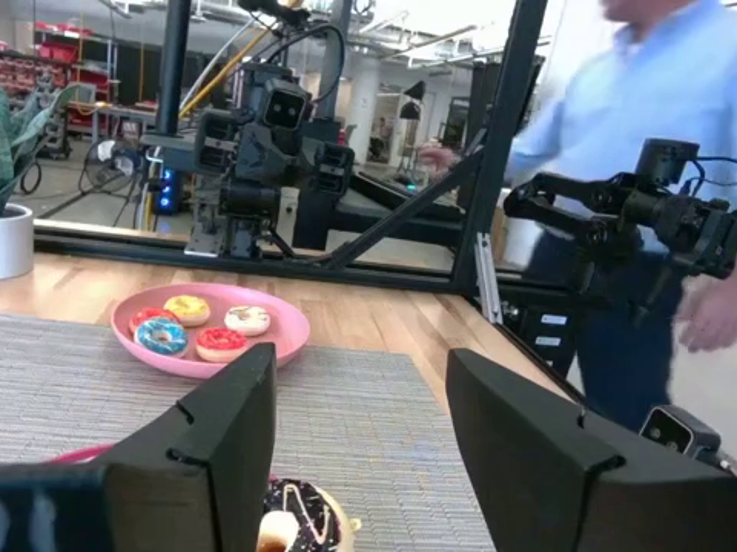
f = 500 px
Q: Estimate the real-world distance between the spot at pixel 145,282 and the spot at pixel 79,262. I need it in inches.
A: 4.3
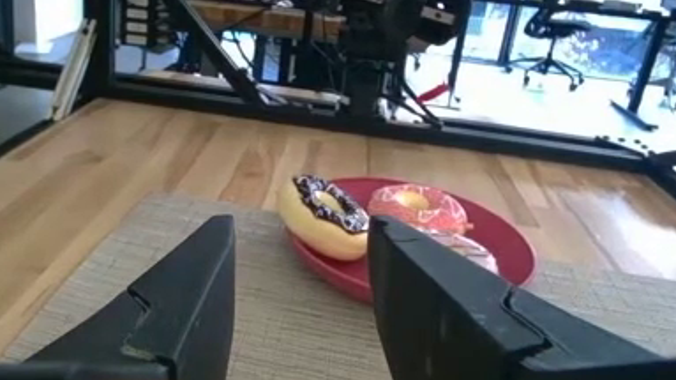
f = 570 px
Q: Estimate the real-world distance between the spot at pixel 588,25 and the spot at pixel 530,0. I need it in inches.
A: 16.4
